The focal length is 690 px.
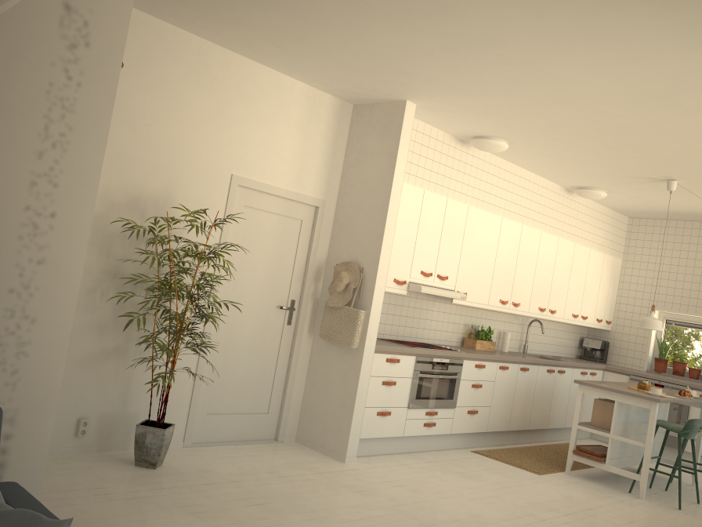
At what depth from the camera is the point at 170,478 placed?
434cm

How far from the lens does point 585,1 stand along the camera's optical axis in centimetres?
330

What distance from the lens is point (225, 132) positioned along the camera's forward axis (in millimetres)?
5096

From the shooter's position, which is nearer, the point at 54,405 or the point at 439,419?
the point at 54,405

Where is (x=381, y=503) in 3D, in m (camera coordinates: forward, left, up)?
(4.55, -0.20, -1.57)

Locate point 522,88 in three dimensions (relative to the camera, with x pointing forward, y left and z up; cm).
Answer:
(473, -118, 120)

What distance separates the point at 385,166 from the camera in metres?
5.58

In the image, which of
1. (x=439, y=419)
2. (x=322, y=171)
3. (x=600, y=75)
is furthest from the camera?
(x=439, y=419)

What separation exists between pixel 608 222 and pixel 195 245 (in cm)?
622

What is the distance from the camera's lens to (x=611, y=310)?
9080 millimetres

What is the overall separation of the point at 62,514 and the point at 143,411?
1.36 meters

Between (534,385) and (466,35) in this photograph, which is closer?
(466,35)

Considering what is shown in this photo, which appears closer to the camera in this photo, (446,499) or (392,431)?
(446,499)

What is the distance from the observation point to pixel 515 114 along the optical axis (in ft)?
17.6

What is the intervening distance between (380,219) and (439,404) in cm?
186

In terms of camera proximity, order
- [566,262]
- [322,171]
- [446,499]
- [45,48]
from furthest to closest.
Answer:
[566,262] > [322,171] > [446,499] > [45,48]

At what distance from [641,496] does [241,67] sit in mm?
4783

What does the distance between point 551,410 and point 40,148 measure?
656 centimetres

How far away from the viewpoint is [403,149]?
5.55m

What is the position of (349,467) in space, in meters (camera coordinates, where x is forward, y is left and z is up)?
(5.31, 0.01, -1.56)

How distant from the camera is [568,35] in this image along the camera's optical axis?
3.73m

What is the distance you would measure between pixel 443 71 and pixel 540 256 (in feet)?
11.8

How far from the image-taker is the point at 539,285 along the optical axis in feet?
25.4
